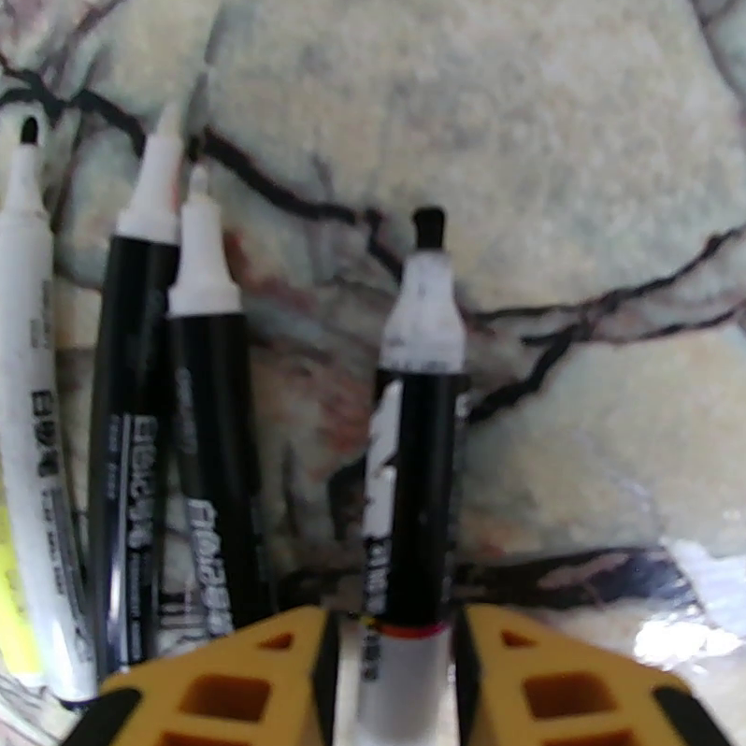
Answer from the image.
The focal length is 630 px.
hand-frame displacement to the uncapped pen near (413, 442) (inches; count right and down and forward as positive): 0.3, -1.1, 0.3
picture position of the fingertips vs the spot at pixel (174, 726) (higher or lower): higher
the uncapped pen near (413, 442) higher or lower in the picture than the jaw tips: higher
